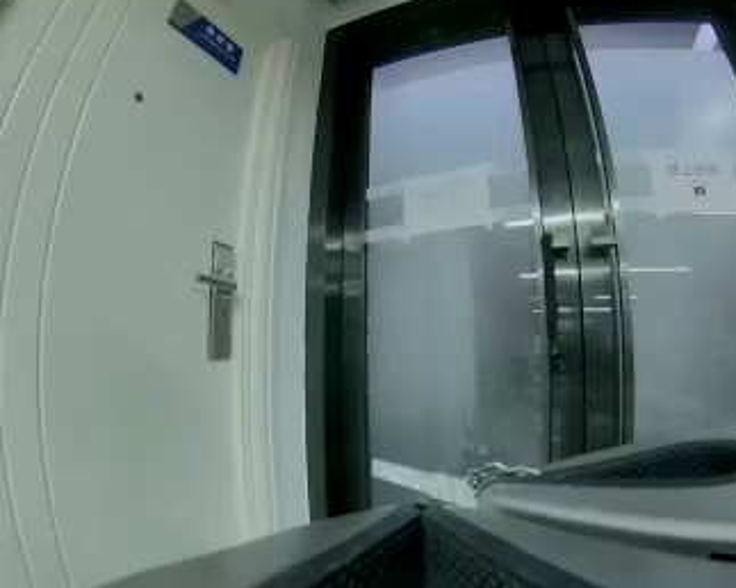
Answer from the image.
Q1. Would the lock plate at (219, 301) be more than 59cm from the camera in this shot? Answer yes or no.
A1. yes

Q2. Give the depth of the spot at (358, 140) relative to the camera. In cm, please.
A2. 139.5

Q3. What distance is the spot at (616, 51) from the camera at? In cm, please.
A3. 94.6

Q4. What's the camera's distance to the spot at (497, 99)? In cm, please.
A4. 114.6

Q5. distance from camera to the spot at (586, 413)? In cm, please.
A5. 82.4

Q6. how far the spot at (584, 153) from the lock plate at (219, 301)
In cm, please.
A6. 119.4

